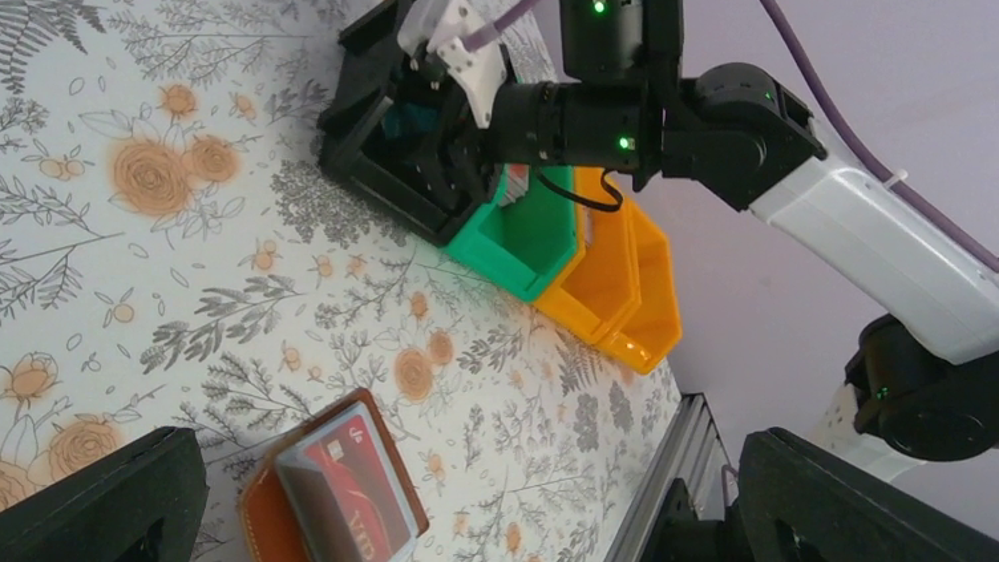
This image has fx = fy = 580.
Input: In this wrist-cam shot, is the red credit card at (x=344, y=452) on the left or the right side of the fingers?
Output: left
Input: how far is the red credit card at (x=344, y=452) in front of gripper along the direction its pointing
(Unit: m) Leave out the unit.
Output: 0.189
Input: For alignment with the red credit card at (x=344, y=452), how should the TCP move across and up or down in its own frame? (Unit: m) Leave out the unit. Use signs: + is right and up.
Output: -0.075, -0.183
